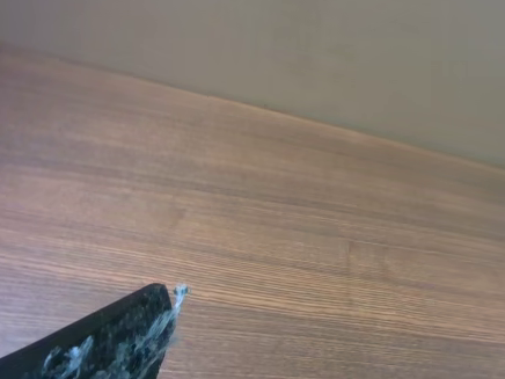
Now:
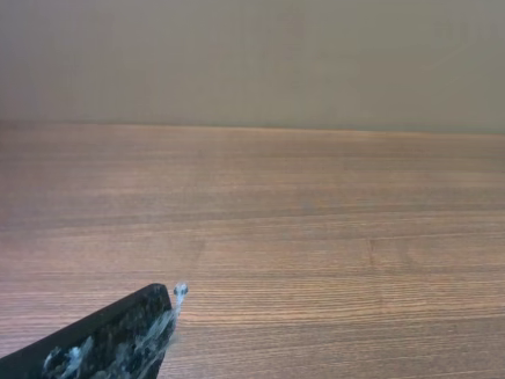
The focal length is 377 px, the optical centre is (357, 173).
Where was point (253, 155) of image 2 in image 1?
[246, 134]
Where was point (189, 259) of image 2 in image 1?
[165, 225]
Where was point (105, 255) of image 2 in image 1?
[79, 204]
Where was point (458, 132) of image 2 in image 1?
[448, 153]
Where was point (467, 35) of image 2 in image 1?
[478, 62]
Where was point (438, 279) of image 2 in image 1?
[409, 293]
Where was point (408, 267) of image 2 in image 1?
[382, 275]
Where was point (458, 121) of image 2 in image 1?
[451, 142]
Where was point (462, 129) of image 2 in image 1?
[453, 151]
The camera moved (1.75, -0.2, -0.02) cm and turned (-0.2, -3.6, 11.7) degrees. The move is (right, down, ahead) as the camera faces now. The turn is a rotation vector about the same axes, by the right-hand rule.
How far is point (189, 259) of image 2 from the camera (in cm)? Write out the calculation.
Same point in image 1: (165, 225)
Lens distortion: small
Corrected for the turn = (165, 225) rotated by (0.2, 3.6, -11.7) degrees = (208, 257)
Disparity in x = 208 − 189 = 19 px
Pixels from centre = 208 − 357 = -149 px
Depth = (focal length × move right − pixels from centre × move ahead) ÷ disparity = (377 × 1.75 − (-149) × (-0.02)) ÷ 19 = (659.75 − 2.98) ÷ 19 = 656.77 ÷ 19 = 34.6 cm
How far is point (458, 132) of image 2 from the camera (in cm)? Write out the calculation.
Same point in image 1: (448, 153)
Lens distortion: small
Corrected for the turn = (448, 153) rotated by (0.2, 3.6, -11.7) degrees = (467, 131)
Disparity in x = 467 − 458 = 9 px, too small to triangulate
Depth ≈ 66.0 cm
